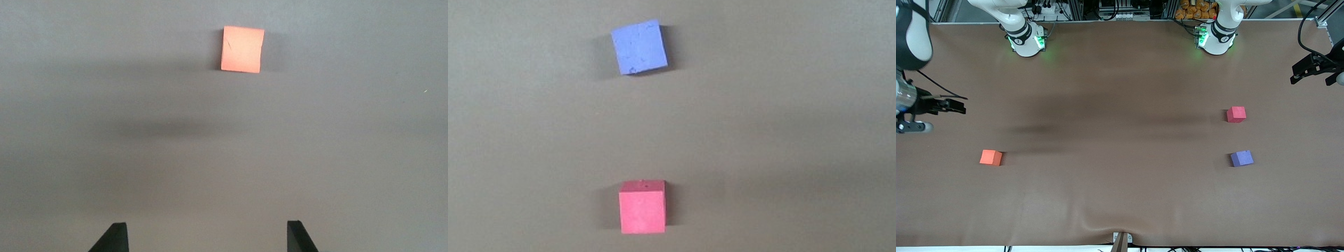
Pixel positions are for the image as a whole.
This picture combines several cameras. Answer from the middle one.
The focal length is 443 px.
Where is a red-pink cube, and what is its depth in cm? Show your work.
Position in the image: (642, 208)
Edges: (619, 207), (666, 207)
Size in pixels = 666 − 619 = 47 px
Physical size ≈ 6.3 cm
Depth = focal length × physical size ÷ size in pixels = 443 × 6.3 ÷ 47 = 59.4 cm
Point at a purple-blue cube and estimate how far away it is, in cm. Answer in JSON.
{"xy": [639, 48], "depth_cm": 56.4}
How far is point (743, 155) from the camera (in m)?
0.642
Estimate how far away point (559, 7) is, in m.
0.614
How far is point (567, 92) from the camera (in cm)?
63.3
